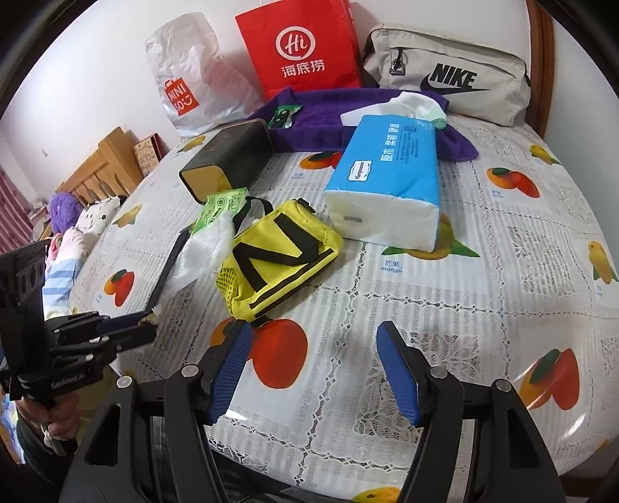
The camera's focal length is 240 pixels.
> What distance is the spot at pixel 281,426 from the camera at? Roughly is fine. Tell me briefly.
Close to 13 cm.
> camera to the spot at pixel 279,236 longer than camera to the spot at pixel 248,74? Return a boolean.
false
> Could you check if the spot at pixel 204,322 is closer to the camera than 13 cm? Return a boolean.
false
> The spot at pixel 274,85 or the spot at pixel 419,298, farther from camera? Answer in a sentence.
I'd go with the spot at pixel 274,85.
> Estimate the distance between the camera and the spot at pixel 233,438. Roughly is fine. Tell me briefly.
Roughly 13 cm.
